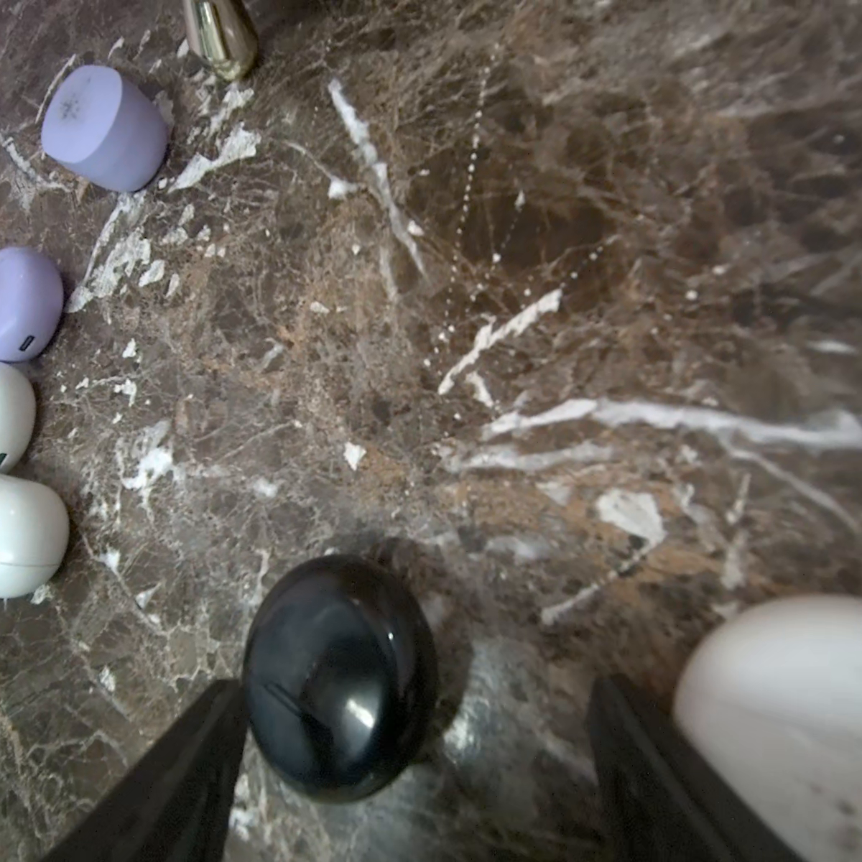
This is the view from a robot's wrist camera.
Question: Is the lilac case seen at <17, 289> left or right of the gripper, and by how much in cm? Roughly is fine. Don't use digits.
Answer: Left seventeen centimetres

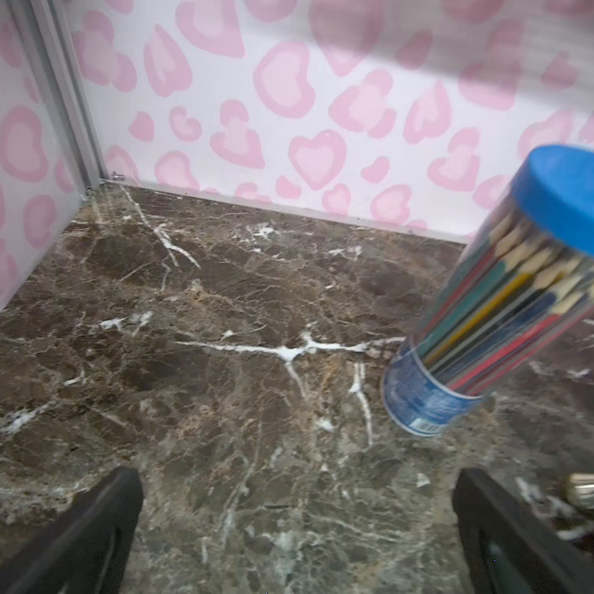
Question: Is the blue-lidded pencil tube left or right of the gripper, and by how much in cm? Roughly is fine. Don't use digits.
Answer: Right twelve centimetres

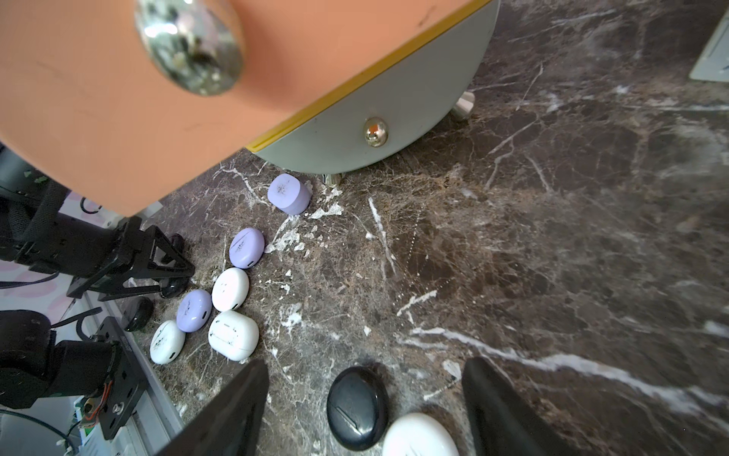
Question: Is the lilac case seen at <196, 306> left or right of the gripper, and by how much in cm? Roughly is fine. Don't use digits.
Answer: Left twenty-one centimetres

